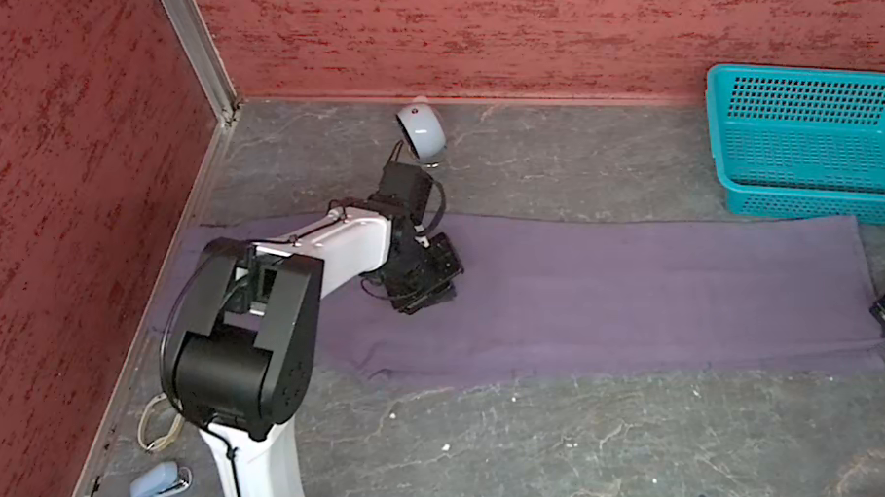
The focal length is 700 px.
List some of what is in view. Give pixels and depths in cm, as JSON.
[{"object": "white egg-shaped timer", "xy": [420, 124], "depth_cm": 109.5}, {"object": "teal plastic basket", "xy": [862, 147], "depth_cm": 117.9}]
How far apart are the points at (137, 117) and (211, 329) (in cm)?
61.7
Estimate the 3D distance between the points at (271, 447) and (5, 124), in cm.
48.2
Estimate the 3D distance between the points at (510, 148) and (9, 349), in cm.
71.2
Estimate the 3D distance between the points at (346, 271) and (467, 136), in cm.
56.0
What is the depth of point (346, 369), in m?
0.921
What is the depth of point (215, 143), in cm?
123.4
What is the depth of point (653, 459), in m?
0.856
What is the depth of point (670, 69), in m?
1.215
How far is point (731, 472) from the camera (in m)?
0.851
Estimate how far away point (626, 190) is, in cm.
112.7
